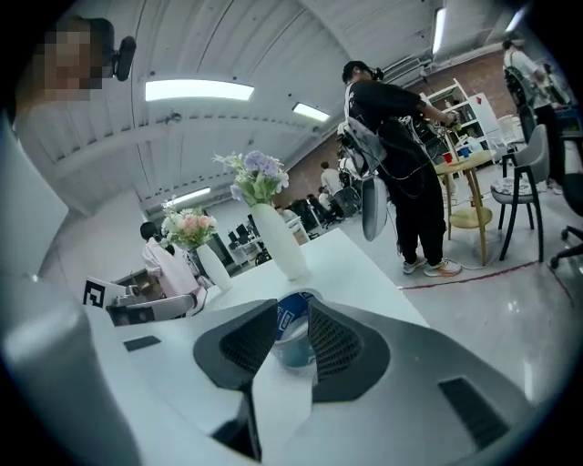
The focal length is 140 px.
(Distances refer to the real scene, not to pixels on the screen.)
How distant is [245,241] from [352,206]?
9.749 feet

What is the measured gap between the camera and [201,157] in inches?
94.46

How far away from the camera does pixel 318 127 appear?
3.367 m

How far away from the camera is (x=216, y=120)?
1.684m

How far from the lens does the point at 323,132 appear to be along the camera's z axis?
3736 millimetres

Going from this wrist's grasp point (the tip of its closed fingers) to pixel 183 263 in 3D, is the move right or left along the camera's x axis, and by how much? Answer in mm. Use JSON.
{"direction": "left", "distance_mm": 1029}

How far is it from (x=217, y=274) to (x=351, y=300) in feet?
1.637

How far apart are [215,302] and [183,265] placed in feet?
3.227

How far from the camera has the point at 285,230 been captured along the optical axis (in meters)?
0.321

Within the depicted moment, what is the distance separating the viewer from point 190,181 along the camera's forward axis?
9.523 ft

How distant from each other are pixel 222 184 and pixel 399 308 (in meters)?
4.712

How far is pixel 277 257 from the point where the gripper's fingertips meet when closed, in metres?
0.218

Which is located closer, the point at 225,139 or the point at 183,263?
the point at 183,263

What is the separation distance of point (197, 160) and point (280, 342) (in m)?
3.431

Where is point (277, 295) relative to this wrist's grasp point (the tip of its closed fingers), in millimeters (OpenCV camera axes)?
(-28, 95, 198)

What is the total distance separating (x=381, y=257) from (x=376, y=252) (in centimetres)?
14.1

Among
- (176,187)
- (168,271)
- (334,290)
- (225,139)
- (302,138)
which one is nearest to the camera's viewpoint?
(334,290)

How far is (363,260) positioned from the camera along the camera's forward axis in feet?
0.853

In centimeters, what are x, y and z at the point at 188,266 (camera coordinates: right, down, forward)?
(-103.9, 33.7, 116.1)

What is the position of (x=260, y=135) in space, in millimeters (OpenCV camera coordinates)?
(-749, -2258, 2759)

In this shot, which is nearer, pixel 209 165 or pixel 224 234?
pixel 209 165

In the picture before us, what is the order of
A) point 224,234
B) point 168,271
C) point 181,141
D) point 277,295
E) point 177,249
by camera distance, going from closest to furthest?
point 277,295 → point 168,271 → point 177,249 → point 181,141 → point 224,234

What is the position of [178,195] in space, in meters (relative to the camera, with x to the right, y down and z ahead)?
(-2.859, -0.933, 2.803)

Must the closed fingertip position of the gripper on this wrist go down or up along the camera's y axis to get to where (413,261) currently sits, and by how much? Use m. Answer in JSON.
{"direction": "down", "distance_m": 0.195}

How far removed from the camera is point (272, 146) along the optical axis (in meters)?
3.490

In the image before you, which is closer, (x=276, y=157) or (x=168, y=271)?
(x=168, y=271)

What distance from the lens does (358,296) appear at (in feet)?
0.599
